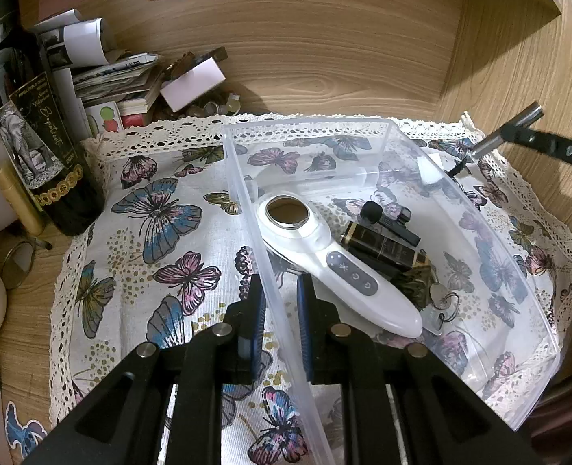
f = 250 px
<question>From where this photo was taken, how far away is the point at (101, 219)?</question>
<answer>194 millimetres</answer>
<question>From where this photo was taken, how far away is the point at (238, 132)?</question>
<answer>175 millimetres</answer>
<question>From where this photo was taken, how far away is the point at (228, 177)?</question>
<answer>241 millimetres</answer>
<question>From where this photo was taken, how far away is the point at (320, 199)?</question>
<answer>236 millimetres</answer>
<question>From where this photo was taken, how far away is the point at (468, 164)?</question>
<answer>324 millimetres</answer>
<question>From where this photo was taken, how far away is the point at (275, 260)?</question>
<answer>188 millimetres</answer>
